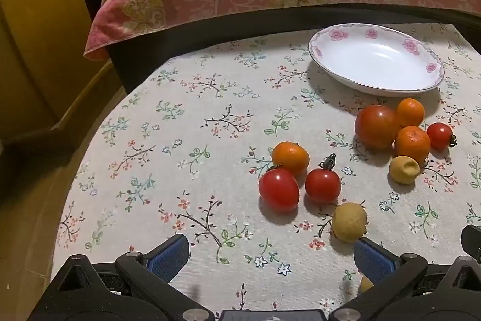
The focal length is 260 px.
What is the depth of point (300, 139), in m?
0.25
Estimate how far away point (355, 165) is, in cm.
23.0
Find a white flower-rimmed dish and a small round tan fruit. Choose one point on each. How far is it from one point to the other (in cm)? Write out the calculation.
White flower-rimmed dish: at (425, 66), depth ≈ 28.8 cm
Small round tan fruit: at (348, 221), depth ≈ 17.6 cm
Offset in the image plane ≈ 24.3 cm
Depth offset = 28.8 - 17.6 = 11.2 cm
Total distance = √(offset in the image plane² + depth offset²) = √(24.3² + 11.2²) = 26.8 cm
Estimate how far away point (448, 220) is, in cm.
18.8
